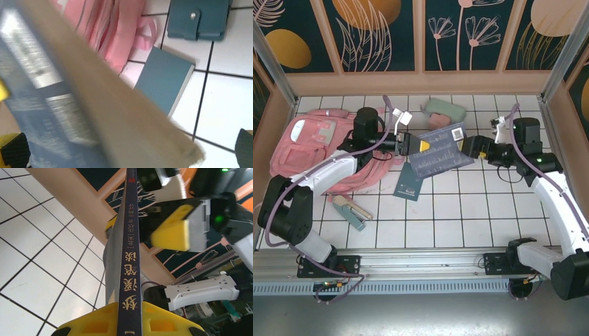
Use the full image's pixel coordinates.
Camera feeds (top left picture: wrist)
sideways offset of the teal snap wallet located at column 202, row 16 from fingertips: right by 11 centimetres
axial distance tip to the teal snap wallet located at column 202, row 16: 27 centimetres
